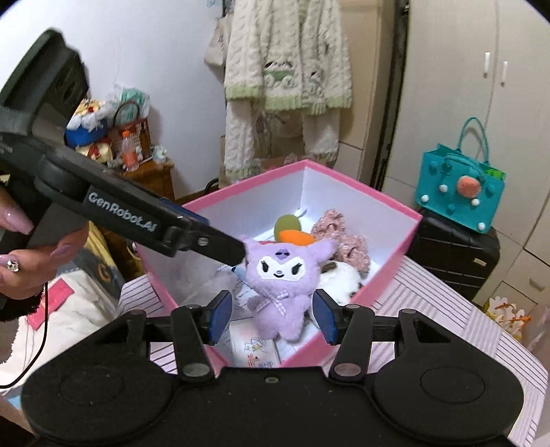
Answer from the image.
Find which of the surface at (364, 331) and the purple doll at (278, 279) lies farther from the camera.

The purple doll at (278, 279).

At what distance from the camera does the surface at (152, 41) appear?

878 mm.

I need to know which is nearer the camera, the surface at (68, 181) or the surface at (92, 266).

The surface at (68, 181).

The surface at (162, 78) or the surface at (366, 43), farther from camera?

The surface at (162, 78).

